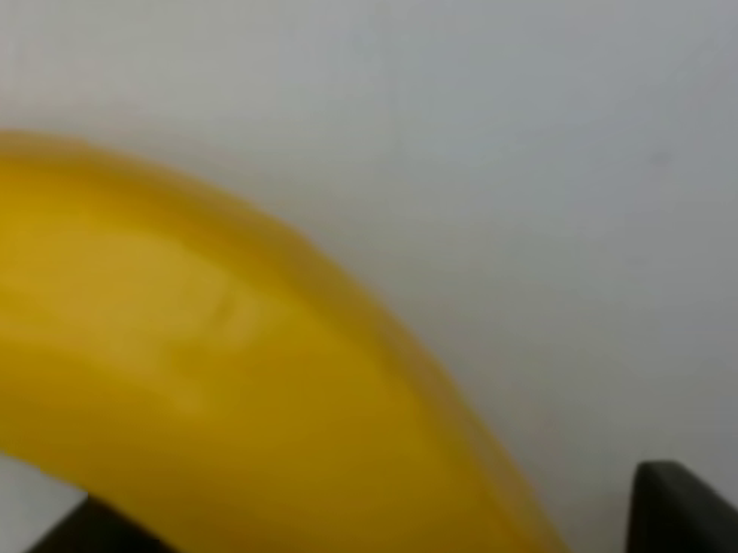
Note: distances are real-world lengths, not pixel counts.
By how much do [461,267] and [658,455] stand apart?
0.042m

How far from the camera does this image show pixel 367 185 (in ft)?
0.409

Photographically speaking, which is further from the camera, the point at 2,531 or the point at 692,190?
the point at 692,190

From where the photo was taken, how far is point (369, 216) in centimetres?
12.5

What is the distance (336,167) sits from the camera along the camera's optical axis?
124mm

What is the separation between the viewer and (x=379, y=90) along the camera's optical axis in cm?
12.3

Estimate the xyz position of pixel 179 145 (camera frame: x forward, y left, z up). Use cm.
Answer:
(12.1, 2.5, 1.8)

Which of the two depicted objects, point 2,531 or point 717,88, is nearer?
point 2,531

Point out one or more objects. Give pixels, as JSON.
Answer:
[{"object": "yellow banana", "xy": [197, 352]}]

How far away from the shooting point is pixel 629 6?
0.125m

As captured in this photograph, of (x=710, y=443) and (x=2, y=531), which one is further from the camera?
(x=710, y=443)

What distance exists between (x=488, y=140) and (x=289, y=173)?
0.028m

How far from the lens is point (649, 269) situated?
5.16 inches

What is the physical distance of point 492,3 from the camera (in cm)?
12.2

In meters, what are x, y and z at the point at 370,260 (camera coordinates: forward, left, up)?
(0.126, 0.000, 0.002)

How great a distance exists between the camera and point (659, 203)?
0.130 meters

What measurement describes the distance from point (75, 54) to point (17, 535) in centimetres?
6.1
